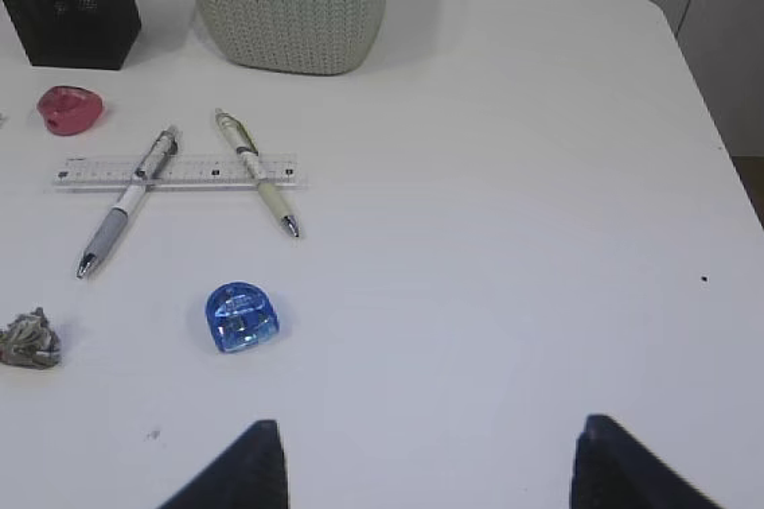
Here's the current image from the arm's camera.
* **fingertip-to-blue pencil sharpener lateral offset:** Left: 10.2 cm.
* **the blue pencil sharpener depth along approach from the fingertips:** 24.4 cm.
